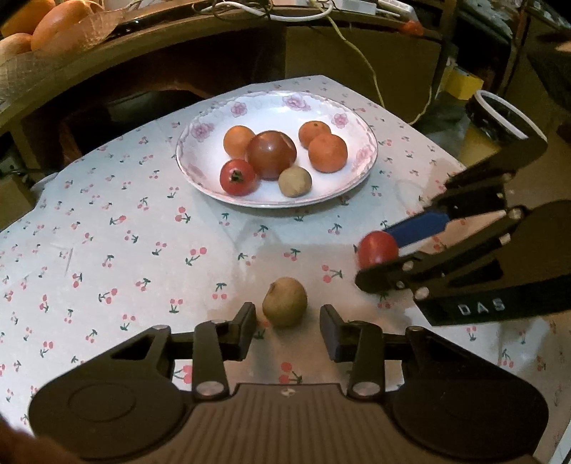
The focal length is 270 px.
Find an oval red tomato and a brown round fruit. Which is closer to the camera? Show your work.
Oval red tomato: pixel (377, 247), depth ≈ 16.6 cm
Brown round fruit: pixel (294, 182), depth ≈ 19.8 cm
Depths: 16.6 < 19.8
Closer to the camera: oval red tomato
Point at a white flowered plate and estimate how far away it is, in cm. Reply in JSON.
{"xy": [271, 110], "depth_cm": 27.5}
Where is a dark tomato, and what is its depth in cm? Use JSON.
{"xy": [271, 153], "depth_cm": 19.7}
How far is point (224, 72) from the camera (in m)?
0.395
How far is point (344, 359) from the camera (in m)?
0.099
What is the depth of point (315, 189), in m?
0.218
